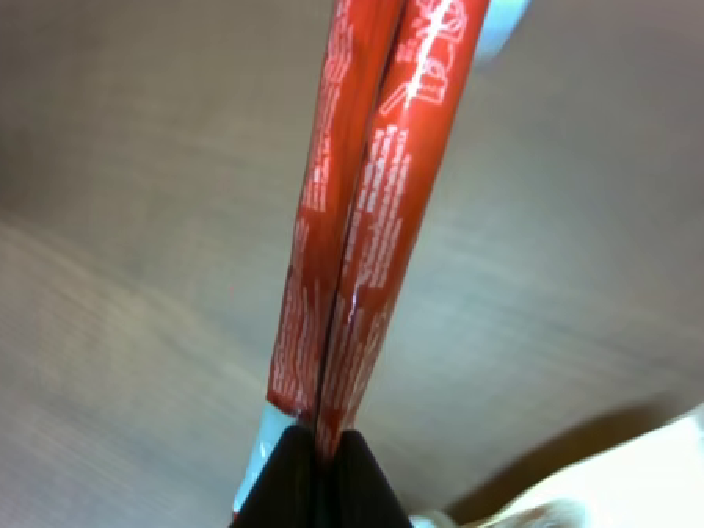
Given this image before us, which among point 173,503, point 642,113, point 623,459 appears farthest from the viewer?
point 642,113

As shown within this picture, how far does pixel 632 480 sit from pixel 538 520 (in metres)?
0.05

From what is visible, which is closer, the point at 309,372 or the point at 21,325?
the point at 309,372

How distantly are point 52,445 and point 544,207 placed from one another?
0.32 m

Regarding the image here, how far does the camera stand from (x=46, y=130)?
1.007 feet

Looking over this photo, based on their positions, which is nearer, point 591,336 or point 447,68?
point 447,68

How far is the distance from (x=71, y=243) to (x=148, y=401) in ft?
0.35

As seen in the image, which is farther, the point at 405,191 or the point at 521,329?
the point at 521,329

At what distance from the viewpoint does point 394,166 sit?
0.277ft

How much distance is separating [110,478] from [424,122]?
283 millimetres

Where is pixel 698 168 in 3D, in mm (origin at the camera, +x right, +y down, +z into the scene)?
(202, -56, 304)

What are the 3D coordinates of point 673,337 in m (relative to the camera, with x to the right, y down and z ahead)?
(0.179, 0.041, 0.290)

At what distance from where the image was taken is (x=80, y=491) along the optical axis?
0.28 meters

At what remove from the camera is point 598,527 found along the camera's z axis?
229 mm

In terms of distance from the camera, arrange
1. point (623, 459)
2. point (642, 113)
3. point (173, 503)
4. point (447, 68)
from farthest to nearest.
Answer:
point (642, 113), point (173, 503), point (623, 459), point (447, 68)

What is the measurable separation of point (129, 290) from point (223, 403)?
86 mm

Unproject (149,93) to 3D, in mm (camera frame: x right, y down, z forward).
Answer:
(-126, -106, 311)

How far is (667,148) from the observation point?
1.004 ft

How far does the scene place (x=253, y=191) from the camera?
0.30 meters

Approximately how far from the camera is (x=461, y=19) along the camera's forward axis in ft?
0.27

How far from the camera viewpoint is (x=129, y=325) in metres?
0.29

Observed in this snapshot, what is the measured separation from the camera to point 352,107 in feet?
0.28

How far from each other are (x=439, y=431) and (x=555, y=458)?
6.4 cm
